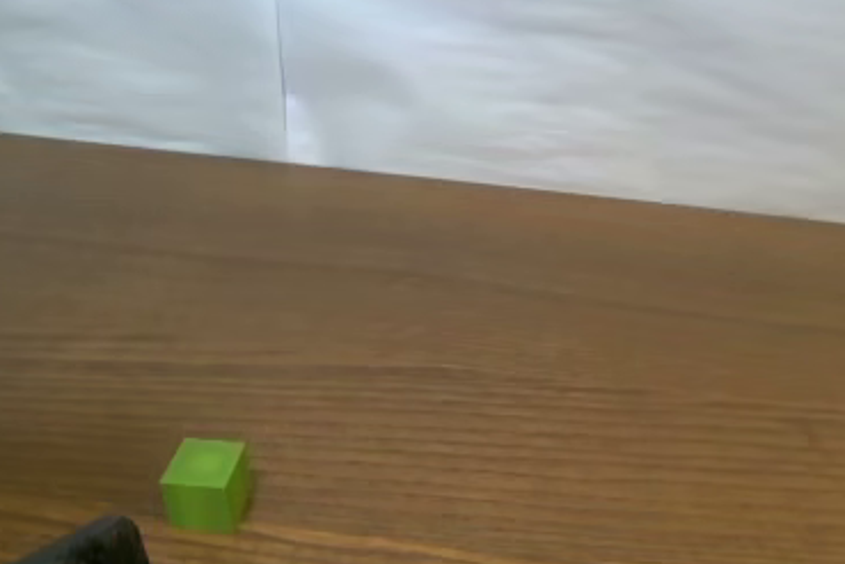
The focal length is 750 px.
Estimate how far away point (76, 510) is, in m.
0.311
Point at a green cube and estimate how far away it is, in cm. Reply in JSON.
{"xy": [207, 482], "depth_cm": 30.0}
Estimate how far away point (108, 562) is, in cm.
8.9
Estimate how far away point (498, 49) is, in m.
0.572
